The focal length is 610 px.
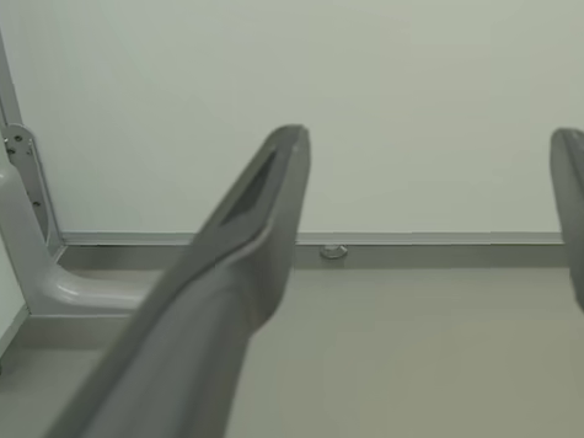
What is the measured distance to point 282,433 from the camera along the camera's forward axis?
681 mm

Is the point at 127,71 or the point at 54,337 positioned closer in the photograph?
the point at 127,71

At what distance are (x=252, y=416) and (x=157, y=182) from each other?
294mm

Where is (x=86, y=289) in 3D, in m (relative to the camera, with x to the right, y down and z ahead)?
(-0.219, 0.073, 0.736)

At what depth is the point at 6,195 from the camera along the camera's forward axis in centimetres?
65.7

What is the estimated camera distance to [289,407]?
2.308 ft

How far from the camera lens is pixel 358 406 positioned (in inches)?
27.39

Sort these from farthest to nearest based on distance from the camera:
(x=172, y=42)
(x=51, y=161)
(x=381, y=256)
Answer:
(x=381, y=256)
(x=51, y=161)
(x=172, y=42)

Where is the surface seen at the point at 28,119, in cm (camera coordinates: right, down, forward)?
(-29.8, -11.6, 74.9)

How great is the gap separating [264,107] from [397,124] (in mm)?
157

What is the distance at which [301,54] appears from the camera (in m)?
0.668

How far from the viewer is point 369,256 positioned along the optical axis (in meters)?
0.884

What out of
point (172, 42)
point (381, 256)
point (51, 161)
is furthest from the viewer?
point (381, 256)

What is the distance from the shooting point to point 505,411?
2.192 feet

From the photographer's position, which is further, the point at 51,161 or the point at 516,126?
the point at 51,161

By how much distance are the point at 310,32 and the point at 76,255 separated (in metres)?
0.442

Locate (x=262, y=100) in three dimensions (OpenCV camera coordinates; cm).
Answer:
(-3.3, -13.6, 70.5)

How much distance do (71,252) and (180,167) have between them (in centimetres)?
20.6

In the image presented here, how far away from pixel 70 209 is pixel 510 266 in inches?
23.06

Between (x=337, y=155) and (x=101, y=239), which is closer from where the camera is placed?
(x=337, y=155)

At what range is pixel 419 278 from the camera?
84.0 cm

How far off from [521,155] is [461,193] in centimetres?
9.2

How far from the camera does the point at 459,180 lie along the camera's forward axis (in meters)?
0.746
